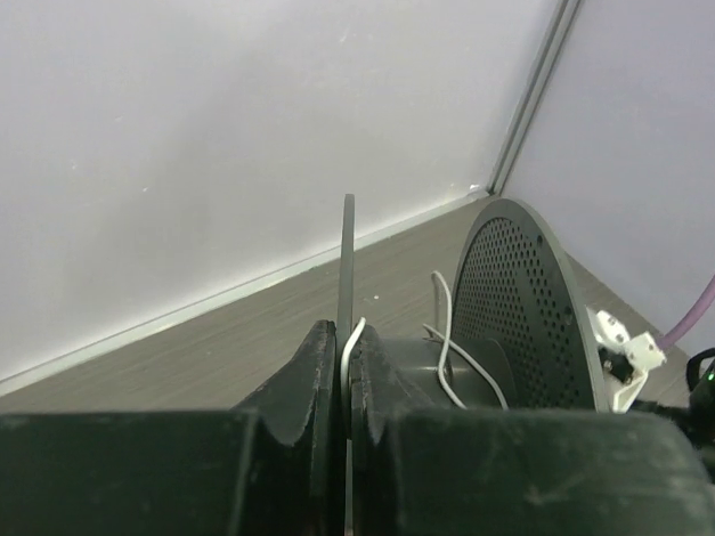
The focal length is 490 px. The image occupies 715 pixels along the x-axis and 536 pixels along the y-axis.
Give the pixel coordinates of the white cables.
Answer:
(445, 336)

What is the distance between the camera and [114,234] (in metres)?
0.635

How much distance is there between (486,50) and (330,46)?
308 millimetres

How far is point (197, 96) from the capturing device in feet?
1.894

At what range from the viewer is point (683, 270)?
82.0cm

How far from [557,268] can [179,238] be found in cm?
63.4

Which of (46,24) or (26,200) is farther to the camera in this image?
(26,200)

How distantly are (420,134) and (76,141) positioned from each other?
1.746ft

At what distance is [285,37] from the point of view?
0.591m

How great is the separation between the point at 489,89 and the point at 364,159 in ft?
0.889

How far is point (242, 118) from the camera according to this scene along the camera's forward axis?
24.81 inches

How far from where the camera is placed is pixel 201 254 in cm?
74.6

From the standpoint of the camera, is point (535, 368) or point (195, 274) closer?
point (535, 368)

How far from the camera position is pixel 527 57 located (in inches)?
34.48

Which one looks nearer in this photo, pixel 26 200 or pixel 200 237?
pixel 26 200

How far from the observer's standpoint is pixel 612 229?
90.1cm

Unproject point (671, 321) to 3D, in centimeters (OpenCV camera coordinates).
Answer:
(54.9, 9.3, 86.5)

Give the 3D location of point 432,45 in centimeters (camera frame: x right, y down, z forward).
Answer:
(11.1, -33.0, 73.1)
